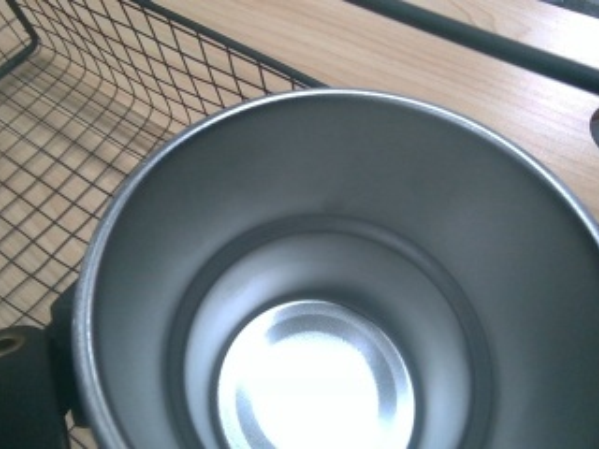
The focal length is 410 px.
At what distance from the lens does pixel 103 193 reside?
197 mm

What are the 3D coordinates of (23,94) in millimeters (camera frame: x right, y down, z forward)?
(-156, -74, 225)

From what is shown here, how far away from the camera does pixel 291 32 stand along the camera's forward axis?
0.249 m

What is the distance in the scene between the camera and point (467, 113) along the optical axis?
0.220 m

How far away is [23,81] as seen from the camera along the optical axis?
0.229 metres

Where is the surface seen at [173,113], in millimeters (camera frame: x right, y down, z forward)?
(-68, -60, 218)

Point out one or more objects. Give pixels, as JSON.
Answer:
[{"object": "metal cup", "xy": [362, 281]}]

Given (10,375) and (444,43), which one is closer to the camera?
(10,375)

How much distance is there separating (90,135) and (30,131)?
0.034 metres

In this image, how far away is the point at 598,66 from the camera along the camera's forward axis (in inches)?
9.33

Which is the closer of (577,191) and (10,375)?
(10,375)

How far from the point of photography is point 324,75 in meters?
0.232

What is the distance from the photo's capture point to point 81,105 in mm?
221

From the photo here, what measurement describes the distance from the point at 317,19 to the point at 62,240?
0.195m

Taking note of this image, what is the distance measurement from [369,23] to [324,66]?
1.89 inches

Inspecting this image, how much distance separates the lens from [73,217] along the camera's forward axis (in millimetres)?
191

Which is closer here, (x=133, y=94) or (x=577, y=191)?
(x=577, y=191)
